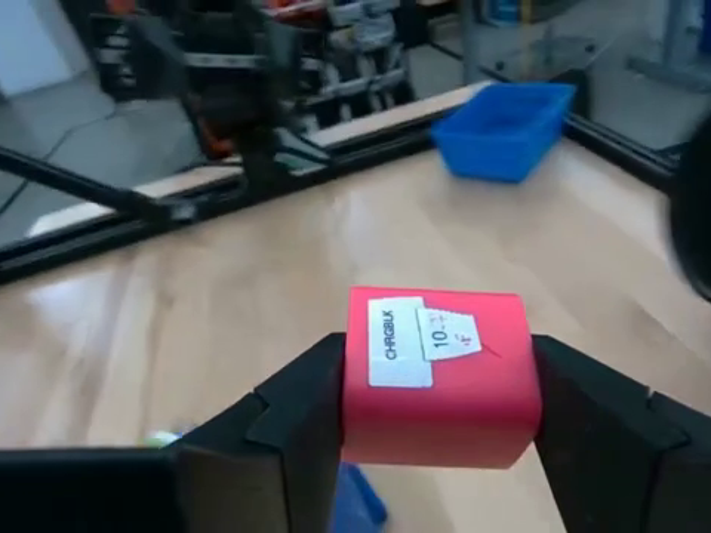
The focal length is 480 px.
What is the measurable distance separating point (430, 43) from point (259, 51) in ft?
11.684

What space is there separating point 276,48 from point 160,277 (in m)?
0.279

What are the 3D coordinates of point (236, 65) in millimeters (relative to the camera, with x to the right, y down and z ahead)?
(-99, -168, 407)

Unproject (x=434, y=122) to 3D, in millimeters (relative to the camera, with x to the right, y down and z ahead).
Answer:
(108, -196, 644)

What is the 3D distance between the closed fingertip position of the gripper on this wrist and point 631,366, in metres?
0.257

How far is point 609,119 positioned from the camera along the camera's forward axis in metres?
2.360

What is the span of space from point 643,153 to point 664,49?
113.15 inches

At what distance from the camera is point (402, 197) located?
545 mm

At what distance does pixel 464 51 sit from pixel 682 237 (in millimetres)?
2469

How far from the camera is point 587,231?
0.419m

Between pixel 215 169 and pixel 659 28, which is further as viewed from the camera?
pixel 659 28

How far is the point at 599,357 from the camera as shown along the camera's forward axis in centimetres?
31.4

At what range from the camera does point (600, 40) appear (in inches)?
121.57

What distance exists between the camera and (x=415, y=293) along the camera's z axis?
0.105 meters

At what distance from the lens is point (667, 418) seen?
0.062 meters

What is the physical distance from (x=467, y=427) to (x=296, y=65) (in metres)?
0.381

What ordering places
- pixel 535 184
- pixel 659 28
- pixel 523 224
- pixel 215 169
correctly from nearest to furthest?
pixel 523 224 → pixel 535 184 → pixel 215 169 → pixel 659 28

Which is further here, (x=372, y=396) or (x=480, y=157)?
(x=480, y=157)

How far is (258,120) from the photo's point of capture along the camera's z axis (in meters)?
0.570

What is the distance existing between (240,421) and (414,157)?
583mm

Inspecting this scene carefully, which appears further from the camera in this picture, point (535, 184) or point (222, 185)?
point (222, 185)

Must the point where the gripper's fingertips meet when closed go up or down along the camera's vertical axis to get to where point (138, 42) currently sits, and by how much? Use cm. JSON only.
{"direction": "up", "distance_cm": 18.2}

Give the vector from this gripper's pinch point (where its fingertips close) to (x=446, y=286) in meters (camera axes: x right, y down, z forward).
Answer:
(0.061, -0.002, 0.300)

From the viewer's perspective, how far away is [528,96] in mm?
572

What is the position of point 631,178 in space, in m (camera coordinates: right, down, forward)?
(0.280, -0.089, 0.465)

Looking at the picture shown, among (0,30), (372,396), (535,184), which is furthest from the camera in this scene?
(0,30)

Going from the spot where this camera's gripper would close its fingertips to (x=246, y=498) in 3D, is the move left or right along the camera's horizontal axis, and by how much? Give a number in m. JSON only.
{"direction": "left", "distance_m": 0.029}
